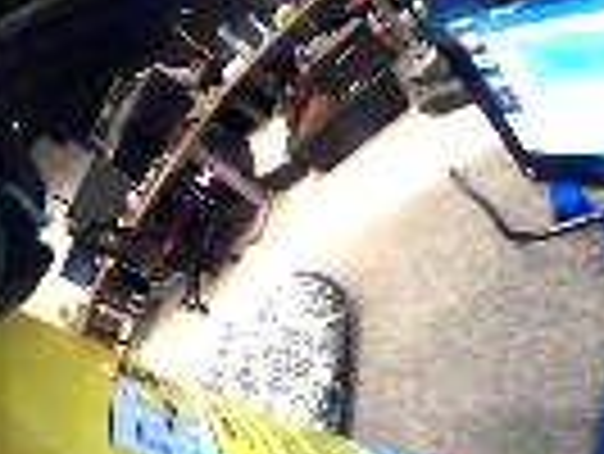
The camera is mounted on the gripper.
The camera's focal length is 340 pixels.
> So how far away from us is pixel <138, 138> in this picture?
~215 cm
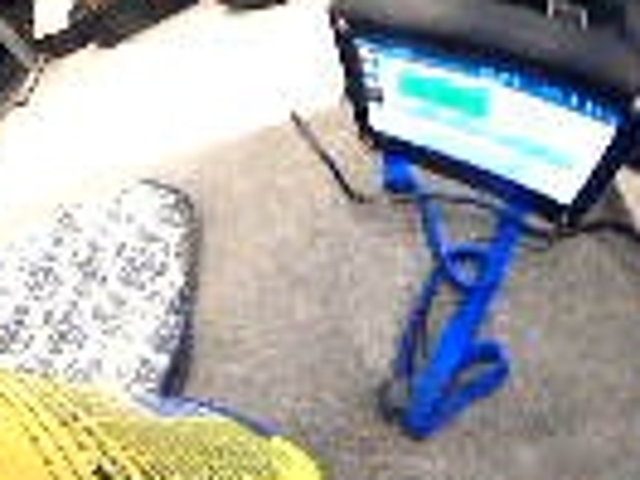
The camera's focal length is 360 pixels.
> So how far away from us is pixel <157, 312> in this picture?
~18 cm
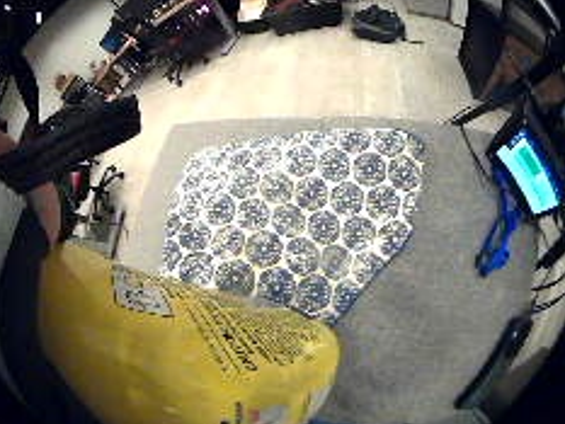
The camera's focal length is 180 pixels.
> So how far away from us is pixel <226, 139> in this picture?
~31 cm
